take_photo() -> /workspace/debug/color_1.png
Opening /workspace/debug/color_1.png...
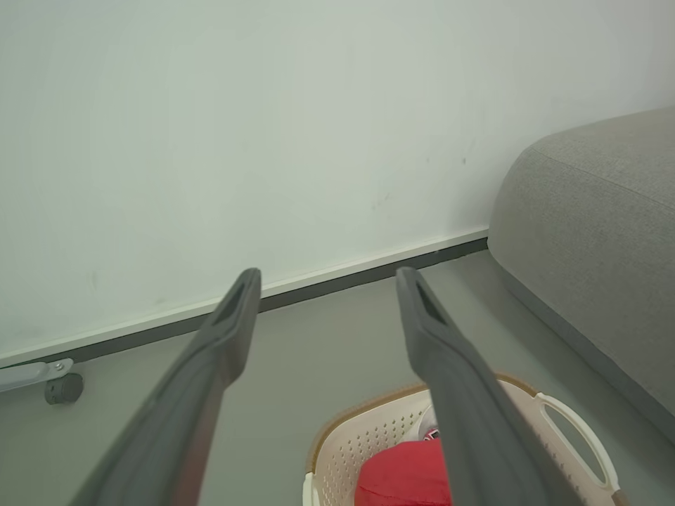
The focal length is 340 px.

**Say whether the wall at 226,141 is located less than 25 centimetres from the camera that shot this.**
no

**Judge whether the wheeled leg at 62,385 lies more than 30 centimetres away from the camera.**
yes

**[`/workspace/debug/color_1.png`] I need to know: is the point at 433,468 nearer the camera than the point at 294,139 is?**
yes

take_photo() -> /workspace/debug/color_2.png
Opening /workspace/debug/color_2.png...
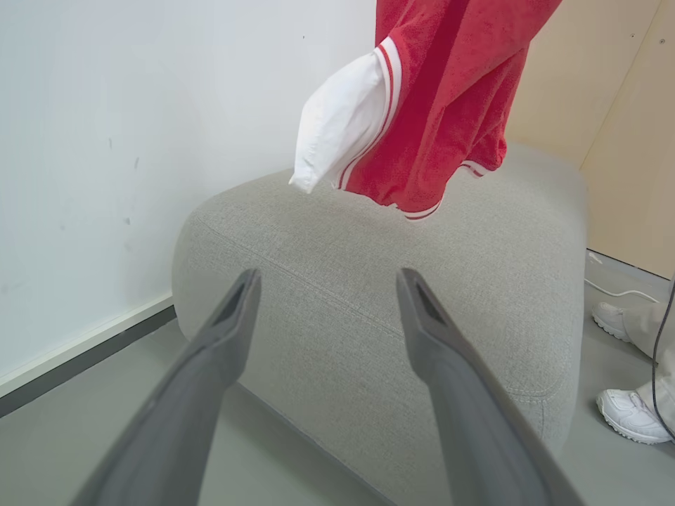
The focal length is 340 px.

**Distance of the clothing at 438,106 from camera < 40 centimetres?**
yes

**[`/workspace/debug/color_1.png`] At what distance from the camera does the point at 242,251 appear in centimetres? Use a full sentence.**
From the lens, the point at 242,251 is about 67.3 centimetres away.

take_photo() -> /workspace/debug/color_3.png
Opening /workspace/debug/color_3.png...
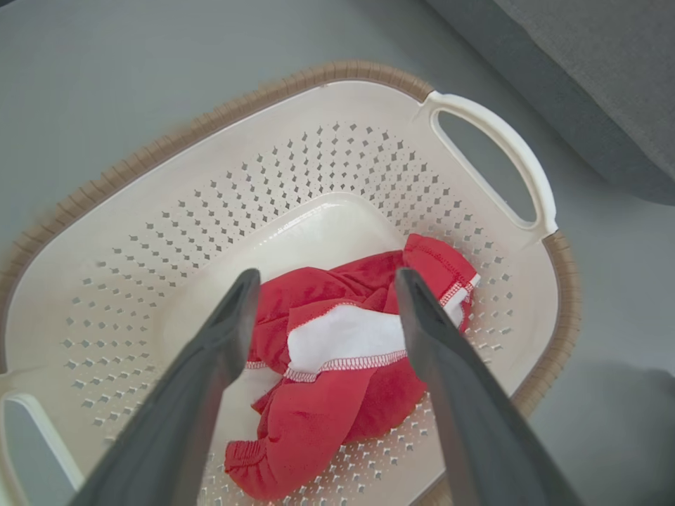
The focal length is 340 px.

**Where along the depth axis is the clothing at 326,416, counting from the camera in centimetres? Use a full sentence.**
The distance from the camera to the clothing at 326,416 is 21.1 centimetres.

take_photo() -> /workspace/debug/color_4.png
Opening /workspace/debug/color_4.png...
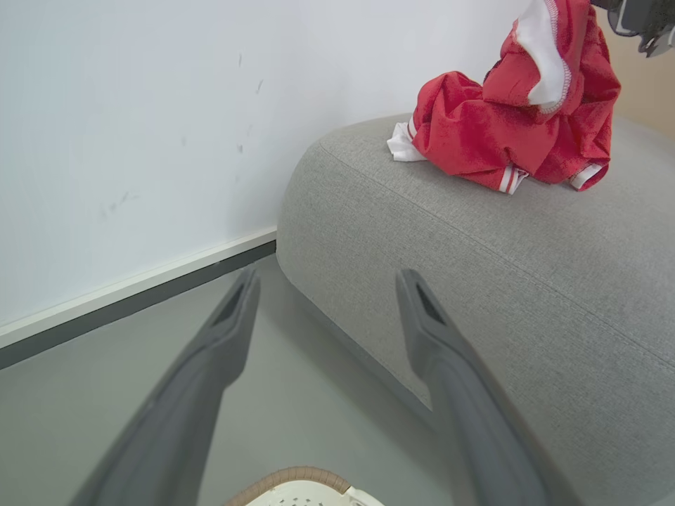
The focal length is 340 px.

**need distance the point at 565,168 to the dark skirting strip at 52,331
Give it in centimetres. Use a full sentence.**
The point at 565,168 and the dark skirting strip at 52,331 sit about 69.6 centimetres from each other.

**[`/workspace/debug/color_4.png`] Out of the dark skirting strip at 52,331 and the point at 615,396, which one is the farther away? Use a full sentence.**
For the dark skirting strip at 52,331 versus the point at 615,396, the deeper object is the dark skirting strip at 52,331.

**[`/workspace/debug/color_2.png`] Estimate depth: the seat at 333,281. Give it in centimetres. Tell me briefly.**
The seat at 333,281 is at a depth of 39.5 centimetres.

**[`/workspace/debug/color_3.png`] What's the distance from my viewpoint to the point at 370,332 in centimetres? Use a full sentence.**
Seen from the camera, the point at 370,332 lies at a depth of 21.9 centimetres.

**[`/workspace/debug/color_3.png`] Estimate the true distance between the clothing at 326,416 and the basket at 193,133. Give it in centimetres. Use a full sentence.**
The straight-line distance between the clothing at 326,416 and the basket at 193,133 is 19.1 centimetres.

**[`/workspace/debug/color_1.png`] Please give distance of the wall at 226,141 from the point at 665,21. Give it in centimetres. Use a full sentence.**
Measured in 3D, the distance from the wall at 226,141 to the point at 665,21 is 92.4 centimetres.

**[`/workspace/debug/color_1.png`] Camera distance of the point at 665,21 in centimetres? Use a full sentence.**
Looking through the camera, the point at 665,21 is about 68.9 centimetres away.

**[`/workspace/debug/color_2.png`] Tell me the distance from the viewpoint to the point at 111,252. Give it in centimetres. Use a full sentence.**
From the lens, the point at 111,252 is about 54.0 centimetres away.

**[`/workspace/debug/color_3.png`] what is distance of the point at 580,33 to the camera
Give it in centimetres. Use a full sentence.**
Looking through the camera, the point at 580,33 is about 26.7 centimetres away.

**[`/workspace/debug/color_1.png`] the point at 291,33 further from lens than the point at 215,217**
no

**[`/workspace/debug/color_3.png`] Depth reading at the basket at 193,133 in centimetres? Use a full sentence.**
The camera's distance to the basket at 193,133 comes out to 19.9 centimetres.

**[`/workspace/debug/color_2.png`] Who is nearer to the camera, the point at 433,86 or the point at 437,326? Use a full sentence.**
Of the point at 433,86 and the point at 437,326, the camera is closer to the point at 437,326.

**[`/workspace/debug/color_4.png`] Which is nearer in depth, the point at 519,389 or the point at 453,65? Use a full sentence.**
Of the two, the point at 519,389 and the point at 453,65, the one nearest the camera is the point at 519,389.

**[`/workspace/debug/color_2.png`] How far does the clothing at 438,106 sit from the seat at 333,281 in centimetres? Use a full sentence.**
The actual distance between the seat at 333,281 and the clothing at 438,106 is close to 20.9 centimetres.

